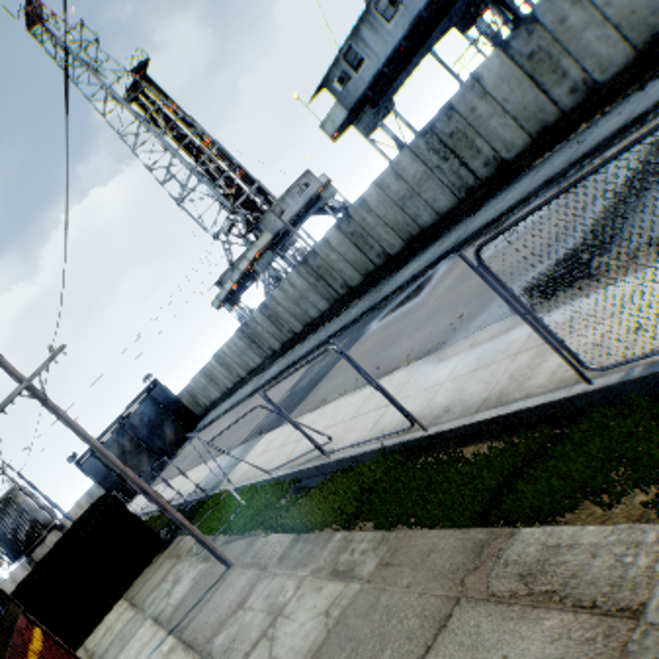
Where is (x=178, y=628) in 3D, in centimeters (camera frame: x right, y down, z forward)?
(-327, 657, 1253)

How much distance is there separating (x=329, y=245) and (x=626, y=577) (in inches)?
1075

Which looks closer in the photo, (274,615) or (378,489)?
(274,615)

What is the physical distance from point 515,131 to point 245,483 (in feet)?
46.5

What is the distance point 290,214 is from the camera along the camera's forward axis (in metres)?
53.7

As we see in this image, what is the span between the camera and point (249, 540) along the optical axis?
1376 cm

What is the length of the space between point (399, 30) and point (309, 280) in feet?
39.8

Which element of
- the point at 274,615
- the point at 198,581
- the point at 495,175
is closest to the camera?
the point at 274,615

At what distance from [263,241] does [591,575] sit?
48.0 meters

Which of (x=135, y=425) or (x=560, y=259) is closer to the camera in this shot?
(x=560, y=259)

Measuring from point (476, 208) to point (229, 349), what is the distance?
25120 millimetres

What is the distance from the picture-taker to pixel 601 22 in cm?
1932

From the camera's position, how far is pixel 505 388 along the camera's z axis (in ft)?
32.2

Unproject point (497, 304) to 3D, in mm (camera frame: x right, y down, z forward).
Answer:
(3422, -380, 14324)

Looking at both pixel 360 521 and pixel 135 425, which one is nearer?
pixel 360 521

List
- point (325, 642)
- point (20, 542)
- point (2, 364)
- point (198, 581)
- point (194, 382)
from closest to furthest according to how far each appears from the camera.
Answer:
point (325, 642)
point (2, 364)
point (198, 581)
point (20, 542)
point (194, 382)

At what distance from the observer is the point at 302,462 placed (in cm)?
1570

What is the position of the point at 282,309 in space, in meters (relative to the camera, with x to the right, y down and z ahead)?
(-3.01, -0.91, 38.10)

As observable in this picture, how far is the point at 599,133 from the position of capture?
18687 millimetres

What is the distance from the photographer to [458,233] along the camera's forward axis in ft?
79.1

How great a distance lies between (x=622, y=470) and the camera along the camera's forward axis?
6.12 metres

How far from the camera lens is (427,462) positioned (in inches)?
393

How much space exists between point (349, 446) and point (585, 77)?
13.5 meters
